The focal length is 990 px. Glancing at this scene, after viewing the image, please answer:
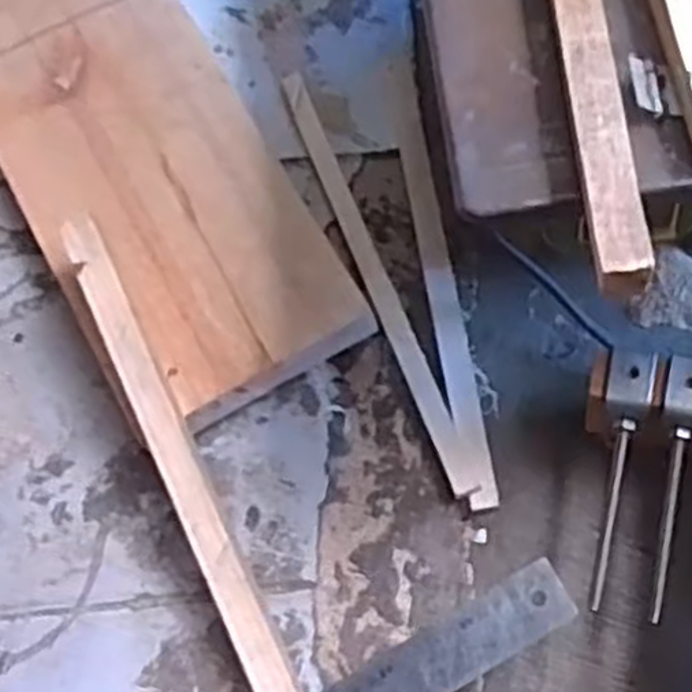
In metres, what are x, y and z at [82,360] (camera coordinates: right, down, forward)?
(-0.161, 0.011, 0.654)

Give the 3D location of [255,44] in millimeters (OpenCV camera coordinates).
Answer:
(-62, -215, 753)

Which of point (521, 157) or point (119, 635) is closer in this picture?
point (521, 157)

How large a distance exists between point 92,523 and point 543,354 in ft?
0.980

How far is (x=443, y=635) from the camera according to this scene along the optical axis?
1.702 ft

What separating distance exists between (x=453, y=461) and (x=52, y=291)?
287mm

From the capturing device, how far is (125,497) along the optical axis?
62.2 centimetres

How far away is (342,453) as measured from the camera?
24.55 inches

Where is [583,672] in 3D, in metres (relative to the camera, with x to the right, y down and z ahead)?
(0.136, 0.189, 0.546)

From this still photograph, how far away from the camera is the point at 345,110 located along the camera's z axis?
2.370 ft

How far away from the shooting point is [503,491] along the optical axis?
1.967 ft

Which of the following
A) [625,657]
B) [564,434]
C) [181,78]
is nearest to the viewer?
[625,657]

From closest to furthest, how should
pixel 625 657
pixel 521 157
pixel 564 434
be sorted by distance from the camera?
1. pixel 521 157
2. pixel 625 657
3. pixel 564 434

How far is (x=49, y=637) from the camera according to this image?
589 mm

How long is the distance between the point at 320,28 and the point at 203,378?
0.968ft

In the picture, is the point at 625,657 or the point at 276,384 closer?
the point at 625,657

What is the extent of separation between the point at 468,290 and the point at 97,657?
31.7 cm

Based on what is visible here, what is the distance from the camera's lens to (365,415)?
63.7 cm

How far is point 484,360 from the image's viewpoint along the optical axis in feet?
2.088

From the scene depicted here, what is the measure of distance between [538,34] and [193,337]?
28.3 centimetres

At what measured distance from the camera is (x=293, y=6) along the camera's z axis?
30.15 inches

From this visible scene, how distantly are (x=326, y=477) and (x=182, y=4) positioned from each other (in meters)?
0.361

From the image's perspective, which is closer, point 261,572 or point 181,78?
point 261,572
